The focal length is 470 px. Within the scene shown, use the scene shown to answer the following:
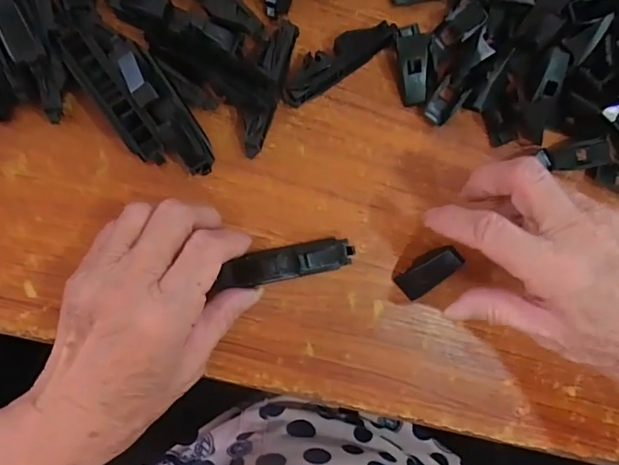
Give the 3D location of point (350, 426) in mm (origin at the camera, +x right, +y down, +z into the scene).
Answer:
(32, 148, 364)

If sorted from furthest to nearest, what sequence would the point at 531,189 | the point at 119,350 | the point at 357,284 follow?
1. the point at 357,284
2. the point at 531,189
3. the point at 119,350

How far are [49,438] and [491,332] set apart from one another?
0.253 m

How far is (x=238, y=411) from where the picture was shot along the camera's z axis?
37.1 cm

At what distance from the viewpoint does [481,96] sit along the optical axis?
297mm

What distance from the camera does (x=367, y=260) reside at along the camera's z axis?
0.294m

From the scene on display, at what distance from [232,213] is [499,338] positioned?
0.615 feet

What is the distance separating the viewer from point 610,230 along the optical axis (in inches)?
8.99

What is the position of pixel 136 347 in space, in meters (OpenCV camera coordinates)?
(-0.077, 0.051, 0.210)

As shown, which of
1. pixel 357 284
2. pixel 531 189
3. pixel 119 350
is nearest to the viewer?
pixel 119 350

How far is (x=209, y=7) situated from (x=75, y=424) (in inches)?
8.90

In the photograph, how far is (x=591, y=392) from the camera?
1.037 ft

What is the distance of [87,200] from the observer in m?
0.266

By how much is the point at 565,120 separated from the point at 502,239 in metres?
0.146

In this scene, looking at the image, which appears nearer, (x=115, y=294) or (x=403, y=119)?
(x=115, y=294)

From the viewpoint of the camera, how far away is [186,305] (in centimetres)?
21.9

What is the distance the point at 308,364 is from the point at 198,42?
19.8 cm

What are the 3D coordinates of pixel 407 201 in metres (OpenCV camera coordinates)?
(0.062, -0.020, 0.301)

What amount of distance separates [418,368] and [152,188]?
0.638 feet

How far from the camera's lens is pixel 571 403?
1.029ft

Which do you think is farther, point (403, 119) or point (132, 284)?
point (403, 119)

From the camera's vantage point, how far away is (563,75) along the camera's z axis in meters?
0.293

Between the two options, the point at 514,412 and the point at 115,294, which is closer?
the point at 115,294
